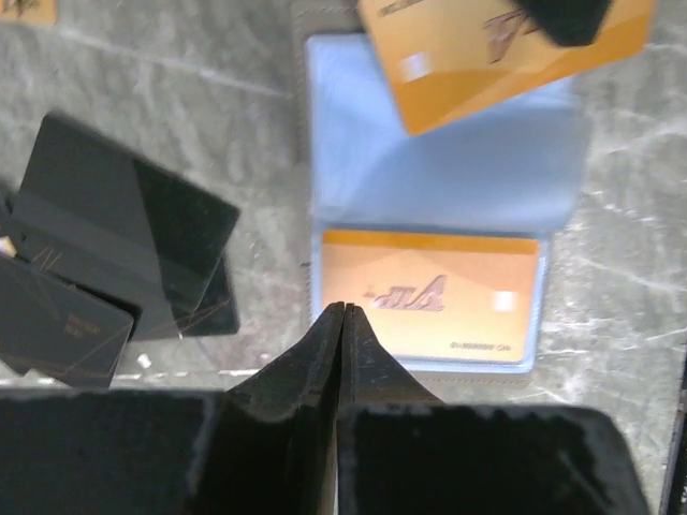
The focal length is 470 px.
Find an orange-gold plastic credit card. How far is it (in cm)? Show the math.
Position in the image: (440, 287)
Endpoints: (322, 291), (532, 302)
Span in the image = sqrt((532 - 322)^2 + (302 - 291)^2) = 210 px
True span ≈ 8.5 cm
Distance from the camera = focal length * true span / span in the image = 470 * 8.5 / 210 = 19.0 cm
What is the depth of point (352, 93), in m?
0.161
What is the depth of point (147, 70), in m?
0.178
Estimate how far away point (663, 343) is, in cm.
20.7
